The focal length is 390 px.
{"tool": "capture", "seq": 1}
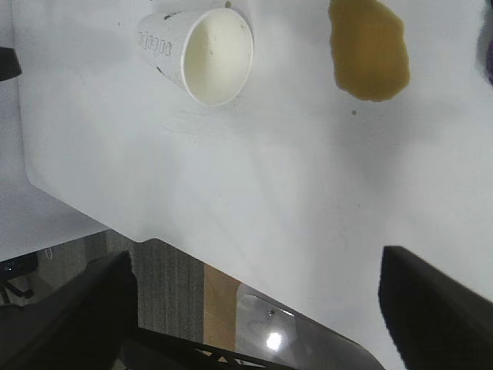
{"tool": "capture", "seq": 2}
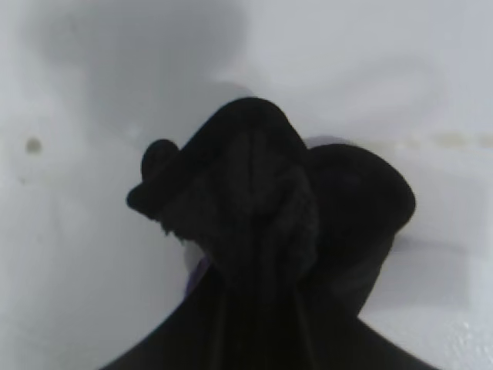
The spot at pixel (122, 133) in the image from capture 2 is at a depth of 16.3 cm.
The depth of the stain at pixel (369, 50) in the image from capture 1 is 31.8 cm.
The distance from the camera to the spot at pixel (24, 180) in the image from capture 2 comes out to 17.5 cm.
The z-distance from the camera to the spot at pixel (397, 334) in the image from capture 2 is 14.0 cm.
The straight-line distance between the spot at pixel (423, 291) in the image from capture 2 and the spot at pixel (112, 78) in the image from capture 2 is 14.4 cm.
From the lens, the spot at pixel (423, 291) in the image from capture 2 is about 13.7 cm away.
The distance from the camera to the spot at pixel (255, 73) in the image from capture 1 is 39.1 cm.
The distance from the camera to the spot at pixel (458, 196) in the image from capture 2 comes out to 13.2 cm.
